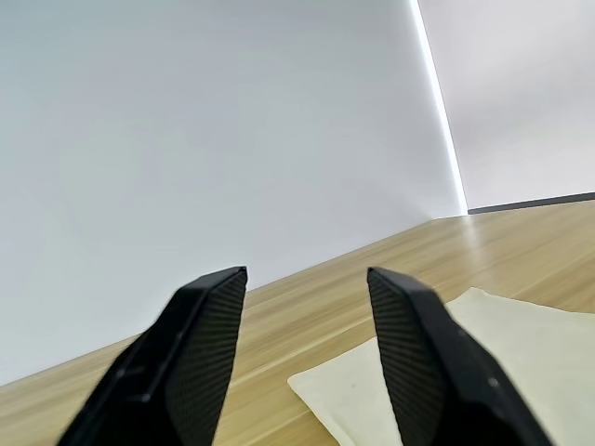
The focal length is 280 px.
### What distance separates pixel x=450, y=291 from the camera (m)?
0.386 m

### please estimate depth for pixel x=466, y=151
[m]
0.876 m

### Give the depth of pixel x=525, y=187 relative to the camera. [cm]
78.6 cm

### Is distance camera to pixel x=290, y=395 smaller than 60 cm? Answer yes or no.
yes

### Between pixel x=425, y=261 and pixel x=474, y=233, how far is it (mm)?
205 mm

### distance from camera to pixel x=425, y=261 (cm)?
52.6 cm

